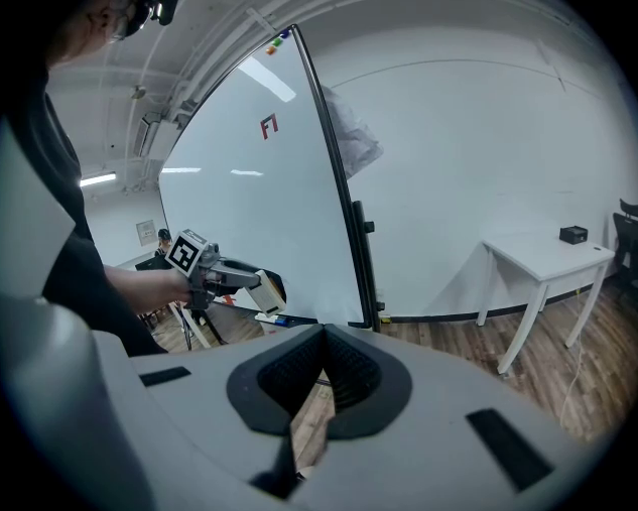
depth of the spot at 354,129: About 10.4 inches
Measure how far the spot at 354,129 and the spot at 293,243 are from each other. About 12.1 inches
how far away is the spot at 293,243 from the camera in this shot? About 15.6 inches
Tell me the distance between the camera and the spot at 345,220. About 12.6 inches
